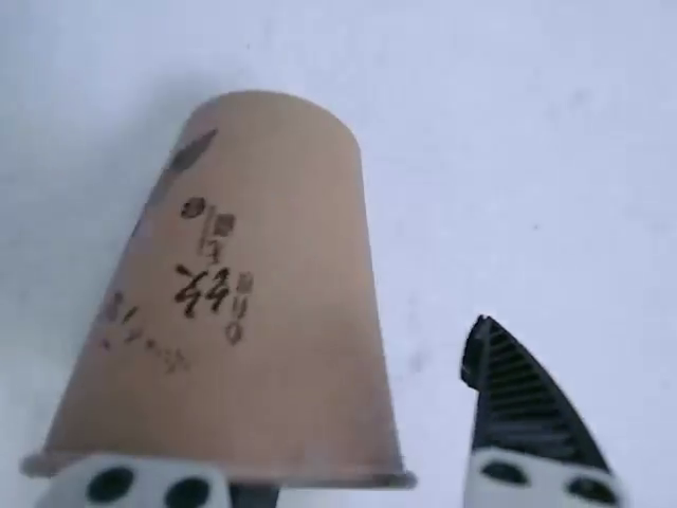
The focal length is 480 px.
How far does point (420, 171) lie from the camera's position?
170 millimetres

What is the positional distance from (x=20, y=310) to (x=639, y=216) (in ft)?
0.727

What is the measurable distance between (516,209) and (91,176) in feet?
0.480

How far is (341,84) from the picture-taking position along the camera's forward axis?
16.3 cm

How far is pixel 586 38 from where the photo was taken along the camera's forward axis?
175 millimetres

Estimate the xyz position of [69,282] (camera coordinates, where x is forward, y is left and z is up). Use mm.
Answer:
(154, 84, -11)

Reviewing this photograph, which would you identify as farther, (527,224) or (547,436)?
(527,224)

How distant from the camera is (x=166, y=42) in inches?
6.00

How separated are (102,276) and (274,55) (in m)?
0.091

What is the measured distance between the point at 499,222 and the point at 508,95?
0.045 m

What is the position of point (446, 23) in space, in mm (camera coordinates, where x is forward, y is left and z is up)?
(166, -39, 77)

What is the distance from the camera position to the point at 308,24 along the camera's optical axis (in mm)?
159

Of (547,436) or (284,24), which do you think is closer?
(547,436)

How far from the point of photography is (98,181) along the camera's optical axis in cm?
15.3

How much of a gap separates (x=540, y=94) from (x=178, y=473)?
0.548ft

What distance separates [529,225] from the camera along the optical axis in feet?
0.586

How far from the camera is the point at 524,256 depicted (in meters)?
0.180

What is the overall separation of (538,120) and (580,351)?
0.090 meters

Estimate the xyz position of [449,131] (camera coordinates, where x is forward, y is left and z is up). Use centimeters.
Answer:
(17.0, -4.1, 4.1)

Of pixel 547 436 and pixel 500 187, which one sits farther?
pixel 500 187

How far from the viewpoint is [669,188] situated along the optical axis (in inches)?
7.36
